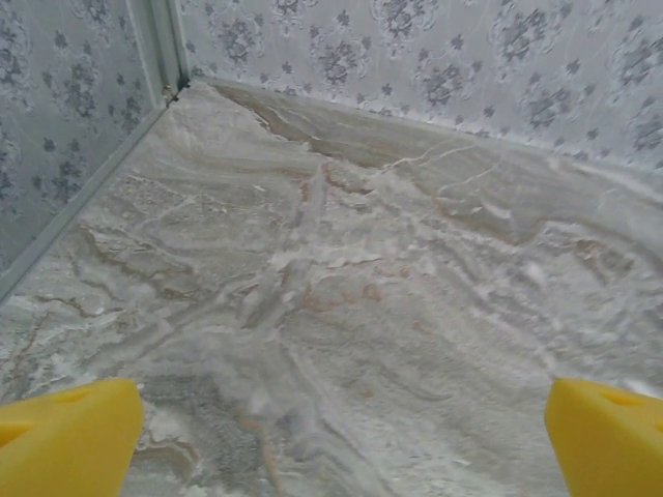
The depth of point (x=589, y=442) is 72 mm.
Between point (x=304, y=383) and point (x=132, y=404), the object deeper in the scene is point (x=304, y=383).
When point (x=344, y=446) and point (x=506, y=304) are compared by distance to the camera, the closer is point (x=344, y=446).
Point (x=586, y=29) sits 356 mm from the camera.
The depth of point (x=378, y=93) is 446 mm.
